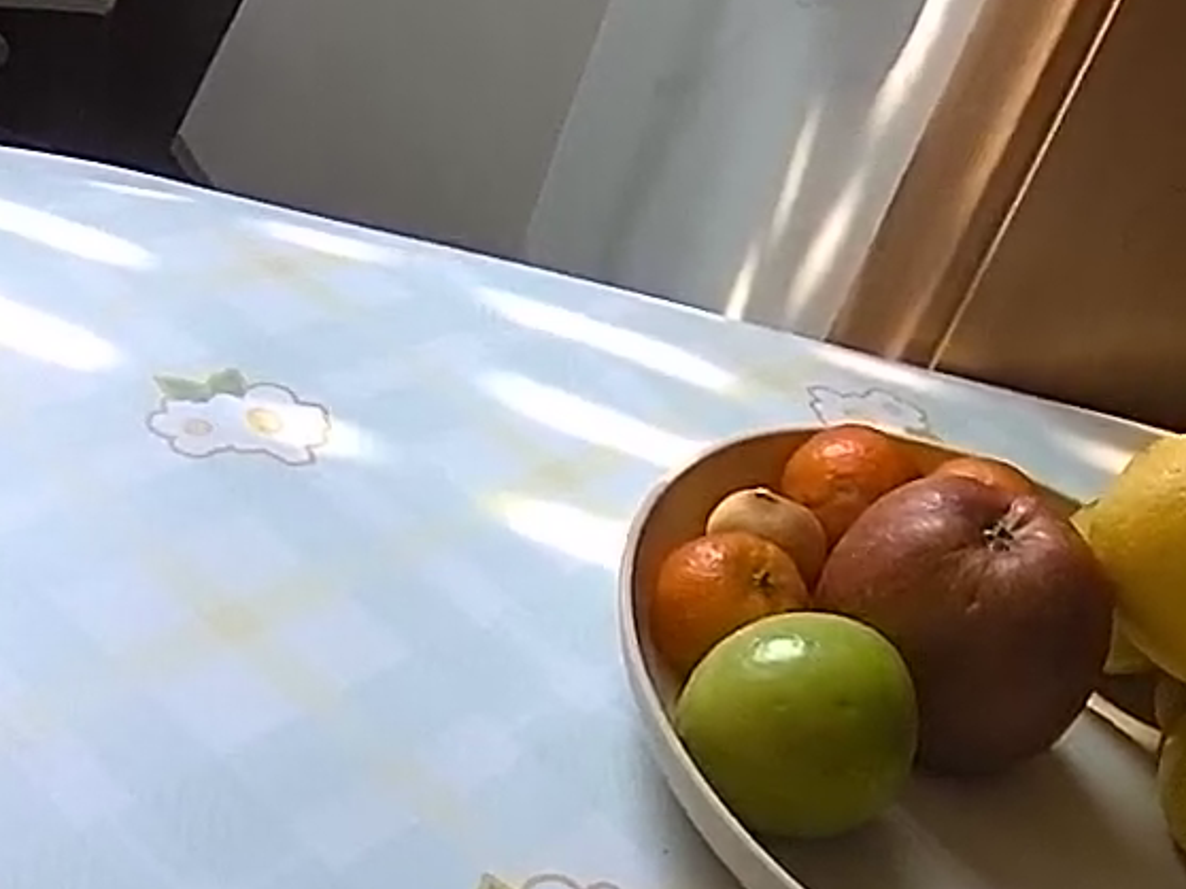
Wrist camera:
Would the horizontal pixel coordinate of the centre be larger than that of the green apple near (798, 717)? No.
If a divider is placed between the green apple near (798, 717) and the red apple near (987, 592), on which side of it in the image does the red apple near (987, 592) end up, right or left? Right.
